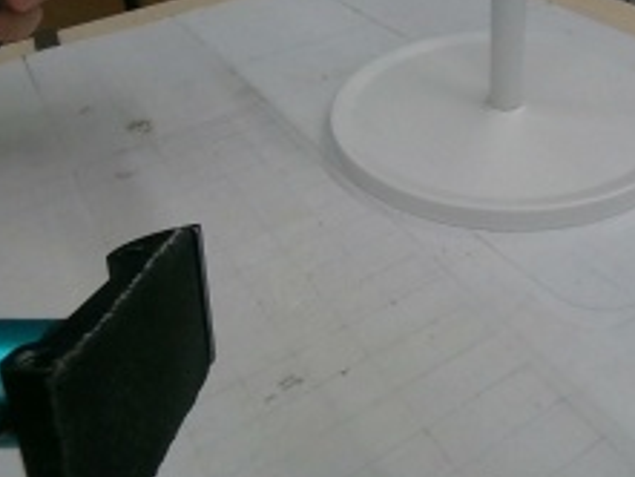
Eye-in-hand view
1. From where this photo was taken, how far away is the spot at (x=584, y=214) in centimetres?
Roughly 28.1 cm.
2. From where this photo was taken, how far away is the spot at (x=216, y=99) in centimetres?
Roughly 43.2 cm.
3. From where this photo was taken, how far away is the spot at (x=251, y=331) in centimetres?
Roughly 26.7 cm.
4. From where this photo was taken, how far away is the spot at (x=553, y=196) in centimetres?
Roughly 28.7 cm.
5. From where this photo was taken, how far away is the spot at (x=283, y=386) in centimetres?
Roughly 24.3 cm.
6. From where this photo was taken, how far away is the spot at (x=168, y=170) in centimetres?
Roughly 37.1 cm.
